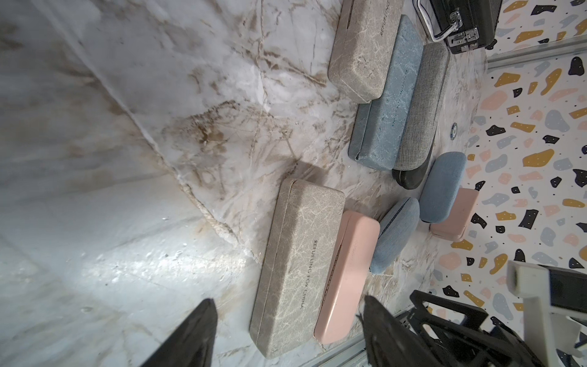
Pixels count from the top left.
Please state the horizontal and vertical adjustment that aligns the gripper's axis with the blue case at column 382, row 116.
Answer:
10.7 cm right / 5.2 cm up
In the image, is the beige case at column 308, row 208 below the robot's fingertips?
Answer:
No
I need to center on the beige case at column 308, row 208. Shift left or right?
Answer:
Right
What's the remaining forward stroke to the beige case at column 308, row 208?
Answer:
9.7 cm
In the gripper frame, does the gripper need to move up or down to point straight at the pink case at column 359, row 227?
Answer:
Down
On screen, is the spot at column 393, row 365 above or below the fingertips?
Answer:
Below
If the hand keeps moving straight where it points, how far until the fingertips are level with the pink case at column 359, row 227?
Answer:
14.6 cm
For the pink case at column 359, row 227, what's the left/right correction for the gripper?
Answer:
8.7 cm right
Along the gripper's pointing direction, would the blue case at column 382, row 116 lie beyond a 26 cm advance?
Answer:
No
